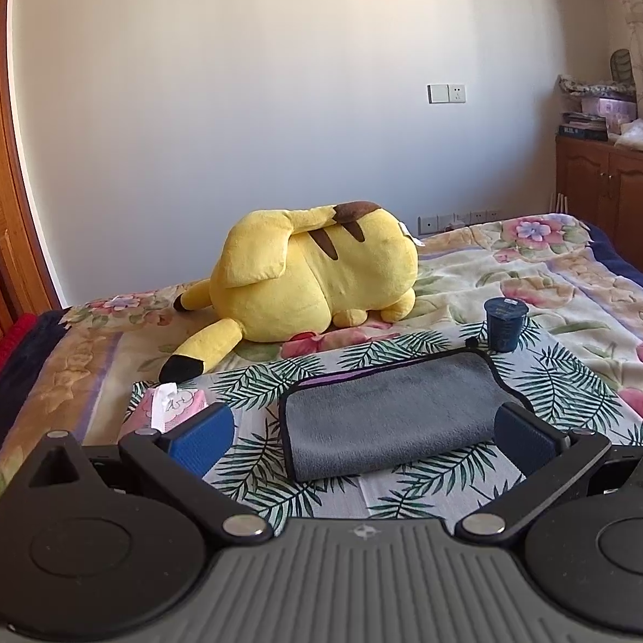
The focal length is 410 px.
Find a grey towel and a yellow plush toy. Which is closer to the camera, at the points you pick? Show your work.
Grey towel: pixel (391, 419), depth ≈ 47.8 cm
Yellow plush toy: pixel (308, 273), depth ≈ 69.4 cm
Compare the depths: 47.8 < 69.4
Answer: grey towel
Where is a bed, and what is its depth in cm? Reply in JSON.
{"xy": [570, 283], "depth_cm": 80.7}
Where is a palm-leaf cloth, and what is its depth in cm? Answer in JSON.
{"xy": [553, 387], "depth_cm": 51.2}
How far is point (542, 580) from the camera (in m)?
0.045
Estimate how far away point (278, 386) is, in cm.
56.9
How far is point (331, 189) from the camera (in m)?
1.658
